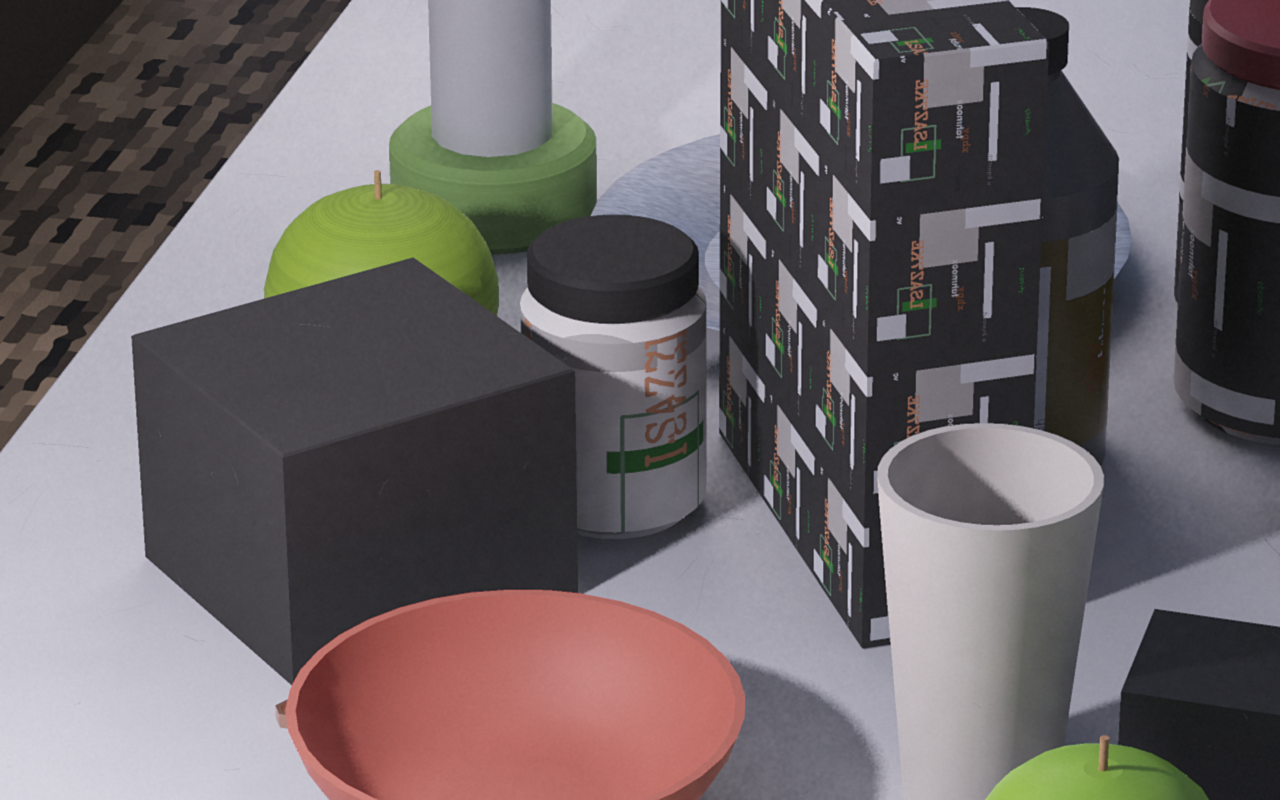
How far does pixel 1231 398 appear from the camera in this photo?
1564 millimetres

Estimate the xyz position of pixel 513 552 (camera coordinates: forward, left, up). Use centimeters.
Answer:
(145.5, 4.1, -4.9)

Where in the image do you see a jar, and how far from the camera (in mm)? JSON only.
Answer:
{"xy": [626, 365], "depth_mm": 1477}

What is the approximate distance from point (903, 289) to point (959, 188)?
3.6cm

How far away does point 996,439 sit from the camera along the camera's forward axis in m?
1.347

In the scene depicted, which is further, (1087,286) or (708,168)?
(708,168)

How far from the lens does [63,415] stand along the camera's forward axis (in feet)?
5.234

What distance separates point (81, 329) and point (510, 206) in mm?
1363

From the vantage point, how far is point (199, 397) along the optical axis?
143.1 cm

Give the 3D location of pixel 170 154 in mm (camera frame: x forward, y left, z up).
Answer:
(3277, 342, 179)

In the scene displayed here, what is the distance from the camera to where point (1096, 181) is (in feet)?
4.912

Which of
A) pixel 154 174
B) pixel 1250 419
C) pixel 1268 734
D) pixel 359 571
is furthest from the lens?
pixel 154 174

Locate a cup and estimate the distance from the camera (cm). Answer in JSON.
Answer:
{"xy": [984, 598], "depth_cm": 130.2}

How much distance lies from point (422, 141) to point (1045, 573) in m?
0.487

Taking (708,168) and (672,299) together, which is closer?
(672,299)

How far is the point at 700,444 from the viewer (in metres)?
1.512

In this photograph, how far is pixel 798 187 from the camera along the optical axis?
144.6cm

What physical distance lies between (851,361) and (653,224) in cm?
12.0

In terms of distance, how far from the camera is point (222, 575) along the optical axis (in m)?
1.451
